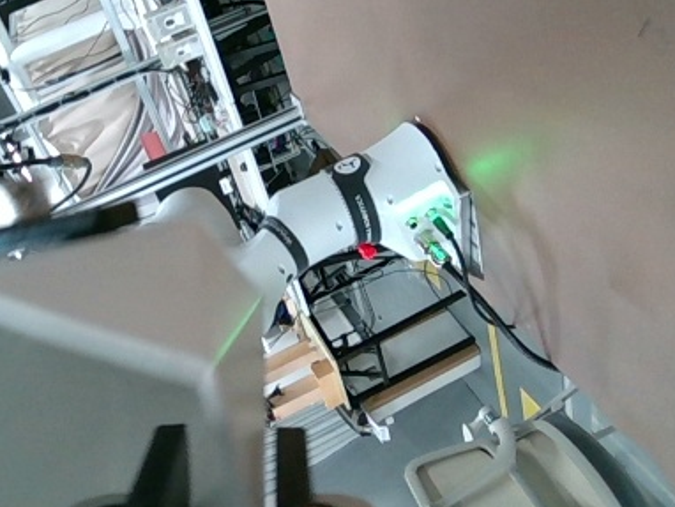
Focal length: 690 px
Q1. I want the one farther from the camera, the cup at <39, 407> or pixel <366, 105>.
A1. Measured from the camera, the farther of the cup at <39, 407> and pixel <366, 105> is pixel <366, 105>.

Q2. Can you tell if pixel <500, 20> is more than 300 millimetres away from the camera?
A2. Yes.

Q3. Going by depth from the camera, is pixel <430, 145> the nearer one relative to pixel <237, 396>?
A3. No.

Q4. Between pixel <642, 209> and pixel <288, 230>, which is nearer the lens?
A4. Between pixel <288, 230> and pixel <642, 209>, the one closer to the camera is pixel <642, 209>.

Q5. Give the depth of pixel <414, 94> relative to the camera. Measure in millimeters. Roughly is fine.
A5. The z-distance from the camera to pixel <414, 94> is 975 millimetres.

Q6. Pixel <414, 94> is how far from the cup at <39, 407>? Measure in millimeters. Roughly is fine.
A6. Going straight from the cup at <39, 407> to pixel <414, 94> covers 873 millimetres.

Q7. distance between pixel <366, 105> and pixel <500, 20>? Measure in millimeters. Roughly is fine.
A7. Between pixel <366, 105> and pixel <500, 20>, the distance is 529 millimetres.

